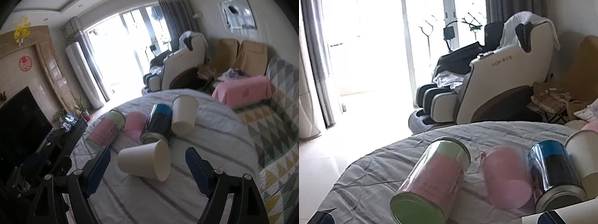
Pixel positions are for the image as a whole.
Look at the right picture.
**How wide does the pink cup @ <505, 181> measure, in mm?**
57 mm.

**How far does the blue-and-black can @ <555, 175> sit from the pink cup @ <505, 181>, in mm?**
61 mm.

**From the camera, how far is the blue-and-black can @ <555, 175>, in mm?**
259 mm.

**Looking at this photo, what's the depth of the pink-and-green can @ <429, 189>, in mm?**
260 mm.

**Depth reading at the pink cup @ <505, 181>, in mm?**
283 mm.

